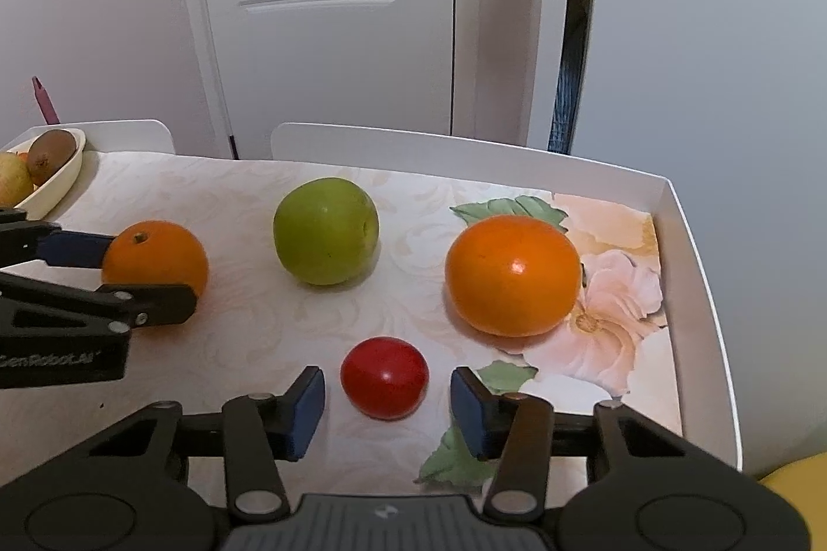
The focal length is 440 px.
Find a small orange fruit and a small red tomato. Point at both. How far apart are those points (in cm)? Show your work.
Small orange fruit: pixel (512, 269), depth ≈ 16.8 cm
Small red tomato: pixel (383, 376), depth ≈ 15.8 cm
Difference in the image plane ≈ 6.5 cm
Depth difference = 16.8 − 15.8 = 1.0 cm
Total distance = √(difference in the image plane² + depth difference²) = √(6.5² + 1.0²) = 6.6 cm
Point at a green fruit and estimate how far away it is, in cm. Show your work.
Pixel: (325, 224)
Edges: (319, 179), (334, 284)
Size in the image = √((334 − 319)² + (284 − 179)²) = 106 px
Physical size ≈ 5.1 cm
Distance from the camera = focal length × physical size / size in the image = 440 × 5.1 / 106 = 21.2 cm
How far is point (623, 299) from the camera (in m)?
0.206
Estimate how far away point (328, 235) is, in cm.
19.6
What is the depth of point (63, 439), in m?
0.154
